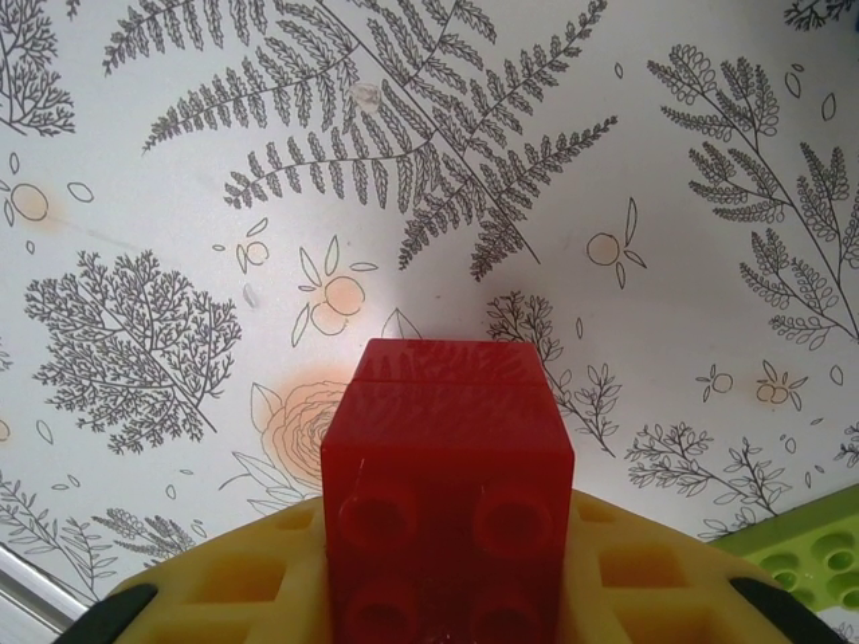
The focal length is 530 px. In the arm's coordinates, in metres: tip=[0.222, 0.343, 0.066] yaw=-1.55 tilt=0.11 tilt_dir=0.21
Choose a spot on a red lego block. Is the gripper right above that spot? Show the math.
Red lego block: pixel (450, 464)
Where the gripper would land: (440, 521)
Offset right in the image ≈ 0.002 m
Offset up in the image ≈ 0.021 m
Image right, in the arm's axes = (cos(yaw), sin(yaw)) = (cos(-1.55), sin(-1.55)) = (0.021, -1.000)
Image up, in the arm's axes = (-sin(yaw), cos(yaw)) = (1.000, 0.021)
Move = offset right · image right + offset up · image up = 0.002 · (0.021, -1.000) + 0.021 · (1.000, 0.021) = (0.021, -0.002) m
Target = tip + move = (0.222, 0.343) + (0.021, -0.002) = (0.243, 0.341) m
Length of the move = √(0.021² + (-0.002)²) = 0.021 m
Lined up (within 0.02 m)? 0.021 ≥ 0.02, so no
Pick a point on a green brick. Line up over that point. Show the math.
Green brick: pixel (805, 550)
Where the gripper would land: (440, 521)
Offset right in the image ≈ 0.106 m
Offset up in the image ≈ -0.049 m
Image right, in the arm's axes = (cos(yaw), sin(yaw)) = (cos(-1.55), sin(-1.55)) = (0.021, -1.000)
Image up, in the arm's axes = (-sin(yaw), cos(yaw)) = (1.000, 0.021)
Move = offset right · image right + offset up · image up = 0.106 · (0.021, -1.000) + (-0.049) · (1.000, 0.021) = (-0.047, -0.107) m
Target = tip + move = (0.222, 0.343) + (-0.047, -0.107) = (0.175, 0.236) m
Length of the move = √((-0.047)² + (-0.107)²) = 0.117 m
Lined up to begin with (within 0.02 m)? 0.117 ≥ 0.02, so no
